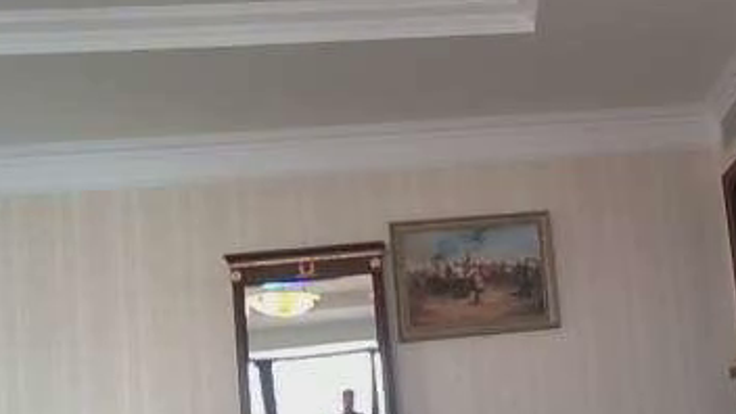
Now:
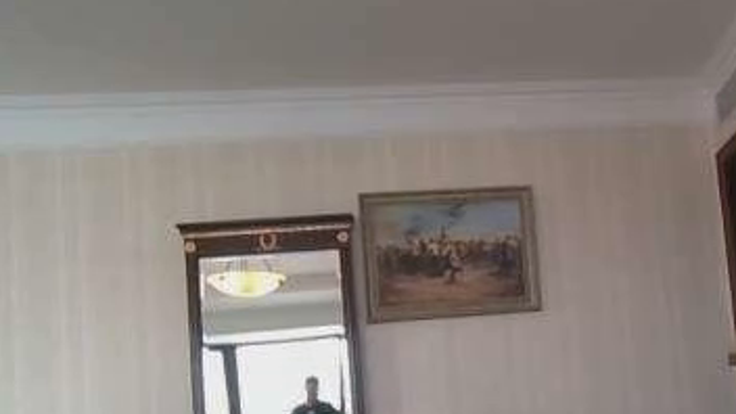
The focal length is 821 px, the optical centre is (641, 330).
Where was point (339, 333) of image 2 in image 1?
[372, 348]
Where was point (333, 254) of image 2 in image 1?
[366, 277]
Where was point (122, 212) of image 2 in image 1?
[174, 244]
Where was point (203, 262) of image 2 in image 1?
[248, 288]
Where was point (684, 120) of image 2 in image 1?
[692, 144]
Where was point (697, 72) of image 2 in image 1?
[702, 99]
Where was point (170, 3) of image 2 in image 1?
[219, 58]
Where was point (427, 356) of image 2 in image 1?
[455, 372]
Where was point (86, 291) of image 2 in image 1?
[143, 318]
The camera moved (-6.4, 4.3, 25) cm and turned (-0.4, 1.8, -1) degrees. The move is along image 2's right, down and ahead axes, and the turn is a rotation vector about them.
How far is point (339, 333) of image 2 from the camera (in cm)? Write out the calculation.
In image 1: (372, 348)
Lens distortion: small
With the camera's turn undone = (372, 348) rotated by (0.4, -1.8, 1) degrees = (343, 337)
Parallax in x = 343 − 339 = 4 px, too small to triangulate
Depth ≈ 365.2 cm
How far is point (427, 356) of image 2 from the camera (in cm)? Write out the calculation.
In image 1: (455, 372)
Lens distortion: small
With the camera's turn undone = (455, 372) rotated by (0.4, -1.8, 1) degrees = (427, 363)
Parallax in y = 363 − 356 = 7 px, too small to triangulate
Depth ≈ 375.3 cm
